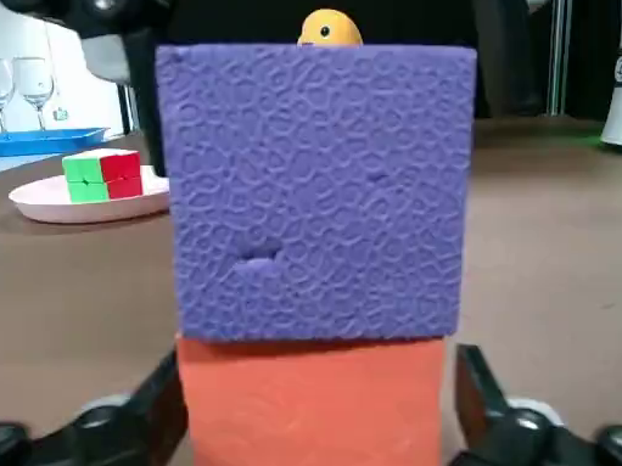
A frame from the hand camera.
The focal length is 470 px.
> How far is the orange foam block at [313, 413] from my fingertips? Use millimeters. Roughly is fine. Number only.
48
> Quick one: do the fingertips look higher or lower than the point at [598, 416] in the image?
higher
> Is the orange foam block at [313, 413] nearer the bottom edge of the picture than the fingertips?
yes
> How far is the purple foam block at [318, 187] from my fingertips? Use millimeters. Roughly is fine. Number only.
81
